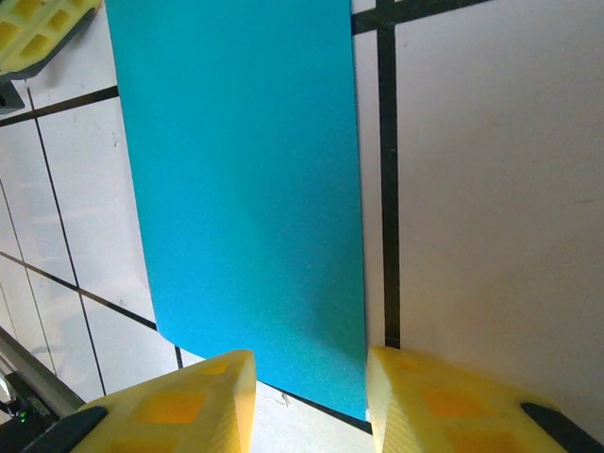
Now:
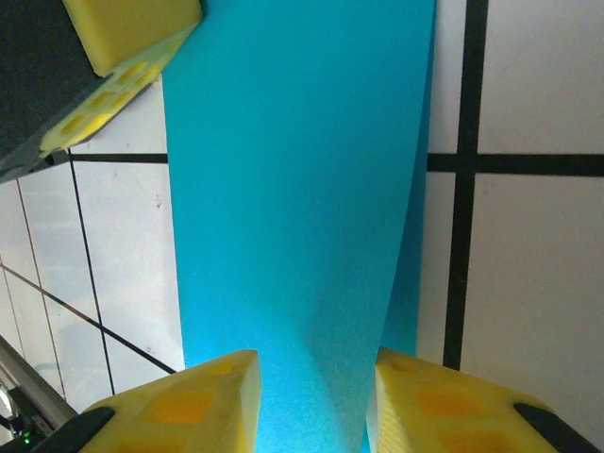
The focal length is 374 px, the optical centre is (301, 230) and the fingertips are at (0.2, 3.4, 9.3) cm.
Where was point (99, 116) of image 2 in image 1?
[37, 36]
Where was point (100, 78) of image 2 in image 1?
out of view
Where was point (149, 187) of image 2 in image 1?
[105, 126]
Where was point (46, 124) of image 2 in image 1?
out of view
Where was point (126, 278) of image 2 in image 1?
[95, 231]
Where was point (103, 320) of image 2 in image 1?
[79, 282]
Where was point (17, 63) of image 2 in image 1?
out of view
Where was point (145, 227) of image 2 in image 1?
[106, 171]
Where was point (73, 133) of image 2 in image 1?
[7, 50]
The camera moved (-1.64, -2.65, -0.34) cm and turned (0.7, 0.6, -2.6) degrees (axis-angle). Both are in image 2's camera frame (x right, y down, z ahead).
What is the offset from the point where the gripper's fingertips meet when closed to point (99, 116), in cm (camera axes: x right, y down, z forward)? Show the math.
Same point in image 1: (37, 36)
Lens distortion: small
Without the rotation = (37, 36) rotated by (-0.7, -0.6, 2.6) degrees = (42, 29)
Parallax in y = 29 - 116 = -87 px
Pixels from centre = 29 - 230 = -201 px
Depth = (focal length · move down - pixels from centre · move ahead) / parallax = (374 · (-2.65) - (-201) · (-0.34)) / (-87) = (-991.1 - 68.34) / (-87) = -1059.44 / (-87) = 12.2 cm
Right of the camera = (x - centre x) · depth / focal length = (99 - 301) · 12.2 / 374 = -6.6 cm
Down from the camera = (y - centre y) · depth / focal length = (116 - 230) · 12.2 / 374 = -3.7 cm
Offset = (right, down, depth) - fingertips = (-6.6, -3.7, 12.2) - (0.2, 3.4, 9.3) = (-6.8, -7.1, 2.9) cm
Between the fingers? no
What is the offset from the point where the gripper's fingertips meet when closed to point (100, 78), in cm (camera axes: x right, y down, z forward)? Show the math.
Same point in image 1: out of view, so can't triangulate
Depth by eye ≈ 9.0 cm
Right of the camera = (x - centre x) · depth / focal length = (100 - 301) · 9.0 / 374 = -4.8 cm
Down from the camera = (y - centre y) · depth / focal length = (78 - 230) · 9.0 / 374 = -3.7 cm
Offset = (right, down, depth) - fingertips = (-4.8, -3.7, 9.0) - (0.2, 3.4, 9.3) = (-5.0, -7.1, -0.3) cm
Between the fingers? no
